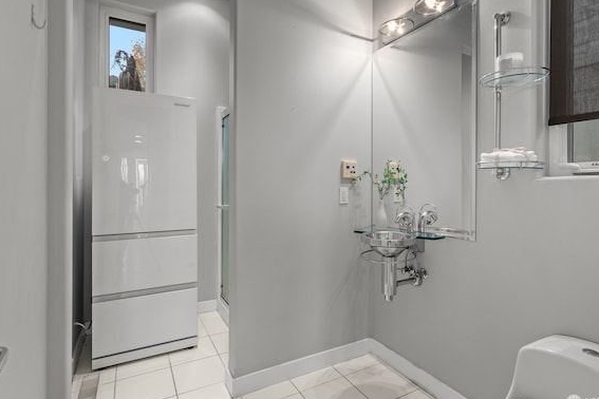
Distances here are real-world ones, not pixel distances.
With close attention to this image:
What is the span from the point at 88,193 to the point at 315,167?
1.96 metres

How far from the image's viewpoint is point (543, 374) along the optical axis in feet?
3.83

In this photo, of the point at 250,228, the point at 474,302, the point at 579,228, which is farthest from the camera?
the point at 250,228

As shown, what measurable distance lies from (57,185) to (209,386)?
4.87ft

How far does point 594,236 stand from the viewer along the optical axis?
1.23 meters

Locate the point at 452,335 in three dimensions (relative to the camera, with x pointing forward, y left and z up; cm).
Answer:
(180, -89, -79)

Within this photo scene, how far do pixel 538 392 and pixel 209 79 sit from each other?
10.8ft

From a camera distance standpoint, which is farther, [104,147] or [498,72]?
[104,147]

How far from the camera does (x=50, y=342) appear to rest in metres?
1.46

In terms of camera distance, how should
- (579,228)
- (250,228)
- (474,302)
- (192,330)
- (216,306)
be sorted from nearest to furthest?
1. (579,228)
2. (474,302)
3. (250,228)
4. (192,330)
5. (216,306)

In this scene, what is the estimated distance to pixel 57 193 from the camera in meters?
1.46

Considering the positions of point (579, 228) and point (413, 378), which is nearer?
point (579, 228)

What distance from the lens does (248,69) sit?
194cm

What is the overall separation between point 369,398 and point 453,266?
37.6 inches

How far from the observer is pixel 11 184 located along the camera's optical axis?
101cm

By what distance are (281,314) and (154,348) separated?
1068 mm

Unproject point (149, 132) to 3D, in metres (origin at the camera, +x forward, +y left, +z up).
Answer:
(2.33, 1.11, 0.50)

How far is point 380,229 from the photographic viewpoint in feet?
7.16

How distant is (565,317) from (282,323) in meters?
1.51

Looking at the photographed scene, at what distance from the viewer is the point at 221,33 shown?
3165 millimetres

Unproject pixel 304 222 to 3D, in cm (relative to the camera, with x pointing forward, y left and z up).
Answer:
(216, -4, -16)

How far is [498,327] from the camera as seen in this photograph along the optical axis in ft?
5.15

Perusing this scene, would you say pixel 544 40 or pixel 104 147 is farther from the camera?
pixel 104 147
